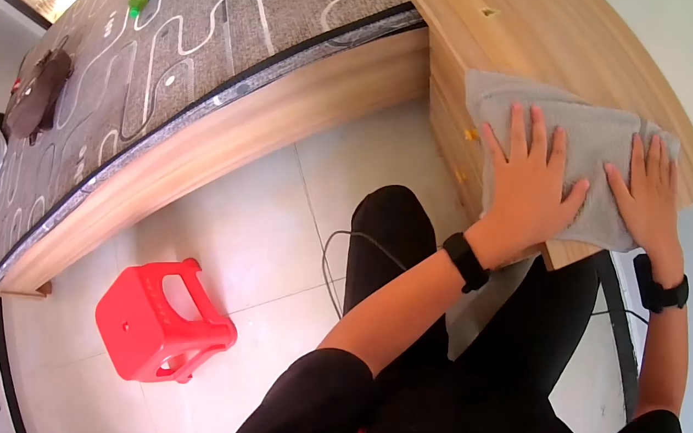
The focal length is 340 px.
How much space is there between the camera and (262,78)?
552 mm

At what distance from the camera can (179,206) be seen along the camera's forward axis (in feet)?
3.34

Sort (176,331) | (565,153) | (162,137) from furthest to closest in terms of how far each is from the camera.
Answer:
1. (176,331)
2. (162,137)
3. (565,153)

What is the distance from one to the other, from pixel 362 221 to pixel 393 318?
271mm

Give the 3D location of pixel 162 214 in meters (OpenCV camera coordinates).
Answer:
(-0.624, -0.018, 1.025)

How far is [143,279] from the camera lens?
0.72 m

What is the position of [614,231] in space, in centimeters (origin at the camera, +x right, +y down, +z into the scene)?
(30.1, 0.8, 29.3)

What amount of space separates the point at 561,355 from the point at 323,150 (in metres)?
0.78

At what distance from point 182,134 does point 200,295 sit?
1.453 ft

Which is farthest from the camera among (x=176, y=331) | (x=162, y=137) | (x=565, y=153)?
(x=176, y=331)

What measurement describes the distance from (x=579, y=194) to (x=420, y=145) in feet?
2.24

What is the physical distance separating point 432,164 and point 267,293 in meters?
0.60

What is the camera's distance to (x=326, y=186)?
37.17 inches

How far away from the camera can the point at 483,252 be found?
0.31m

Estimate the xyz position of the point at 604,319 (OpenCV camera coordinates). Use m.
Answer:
(0.661, 0.248, 0.650)

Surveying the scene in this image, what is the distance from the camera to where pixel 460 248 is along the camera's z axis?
31.6 centimetres

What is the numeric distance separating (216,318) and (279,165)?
0.47 m

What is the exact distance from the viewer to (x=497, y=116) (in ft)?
1.16

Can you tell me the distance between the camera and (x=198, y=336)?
809mm

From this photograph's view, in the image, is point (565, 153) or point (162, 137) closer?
point (565, 153)

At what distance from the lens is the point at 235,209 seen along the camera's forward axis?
96.9cm

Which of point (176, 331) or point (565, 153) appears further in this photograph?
point (176, 331)
